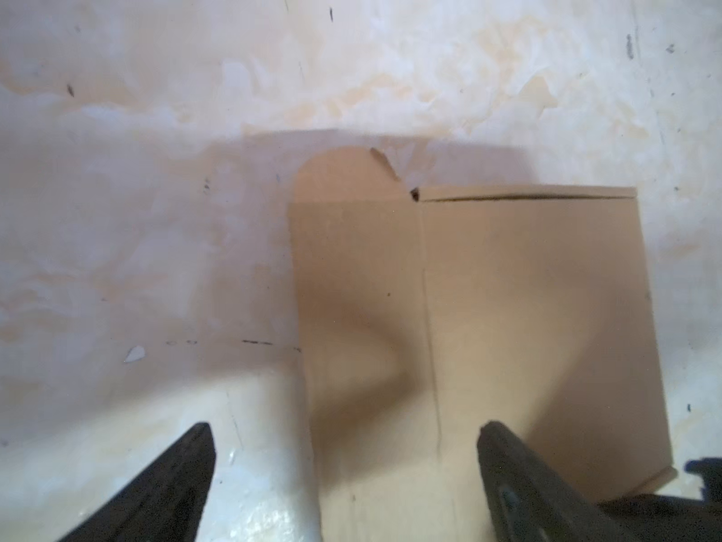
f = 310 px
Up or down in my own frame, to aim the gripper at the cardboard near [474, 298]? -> up
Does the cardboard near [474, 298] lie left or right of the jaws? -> right
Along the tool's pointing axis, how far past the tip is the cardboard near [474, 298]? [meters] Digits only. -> 0.045
